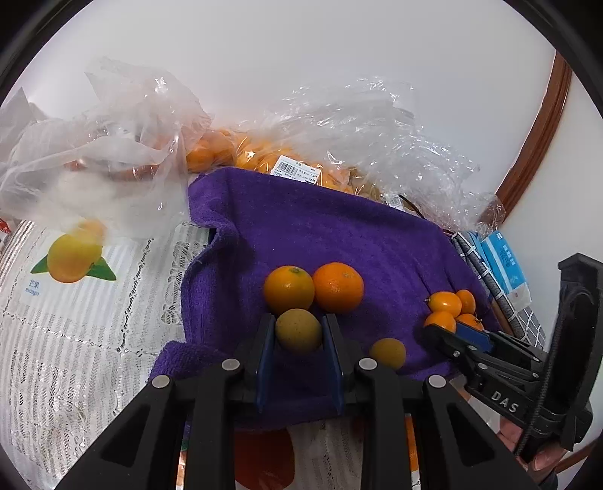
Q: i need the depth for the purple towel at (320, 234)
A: The depth is 241 mm.
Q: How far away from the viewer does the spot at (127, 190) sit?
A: It's roughly 183 mm from the lens.
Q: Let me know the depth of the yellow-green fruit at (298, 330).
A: 109 mm from the camera.
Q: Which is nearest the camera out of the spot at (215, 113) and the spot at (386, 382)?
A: The spot at (386, 382) sits closer.
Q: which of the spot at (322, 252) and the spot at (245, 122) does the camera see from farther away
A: That would be the spot at (245, 122).
